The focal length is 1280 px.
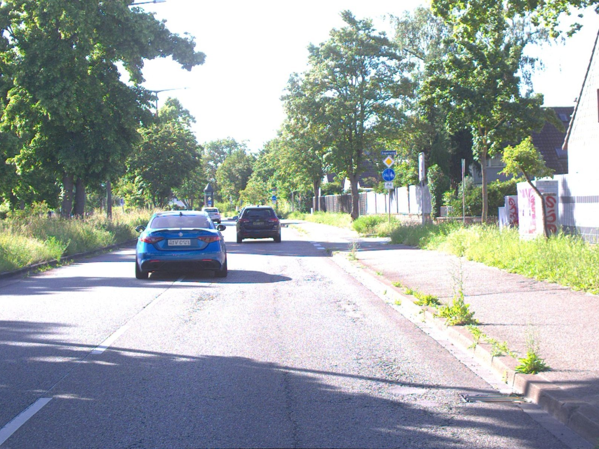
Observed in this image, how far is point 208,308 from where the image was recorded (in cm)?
1876

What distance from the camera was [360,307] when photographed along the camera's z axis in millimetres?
19232

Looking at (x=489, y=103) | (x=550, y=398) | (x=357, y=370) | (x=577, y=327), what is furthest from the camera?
(x=489, y=103)

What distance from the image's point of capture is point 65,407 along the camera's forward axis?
967 cm

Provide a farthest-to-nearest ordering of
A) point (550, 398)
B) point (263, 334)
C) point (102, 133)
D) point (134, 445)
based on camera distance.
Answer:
1. point (102, 133)
2. point (263, 334)
3. point (550, 398)
4. point (134, 445)

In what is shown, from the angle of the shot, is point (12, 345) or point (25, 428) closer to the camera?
point (25, 428)

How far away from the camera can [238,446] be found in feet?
26.6

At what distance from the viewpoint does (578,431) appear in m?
8.75

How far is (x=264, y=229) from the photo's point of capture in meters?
49.7

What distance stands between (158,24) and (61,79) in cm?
484

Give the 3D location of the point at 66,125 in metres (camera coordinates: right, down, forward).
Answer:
(-8.81, -3.73, 48.43)

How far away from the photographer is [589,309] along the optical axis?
51.2 ft

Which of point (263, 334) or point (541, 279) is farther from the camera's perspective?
point (541, 279)

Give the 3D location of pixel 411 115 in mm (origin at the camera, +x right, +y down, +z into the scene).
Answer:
(6060, -5840, 69143)

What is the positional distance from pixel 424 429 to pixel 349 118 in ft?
194

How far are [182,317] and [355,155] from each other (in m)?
51.7

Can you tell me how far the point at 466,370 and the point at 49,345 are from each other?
4669 millimetres

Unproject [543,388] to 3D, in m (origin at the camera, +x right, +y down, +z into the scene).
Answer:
(1.90, 1.28, 10.05)

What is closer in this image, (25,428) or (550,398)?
(25,428)

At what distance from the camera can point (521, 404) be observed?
10018mm

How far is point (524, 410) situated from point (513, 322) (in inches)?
205

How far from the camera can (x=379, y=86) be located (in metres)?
68.7

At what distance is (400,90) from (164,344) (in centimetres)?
6086
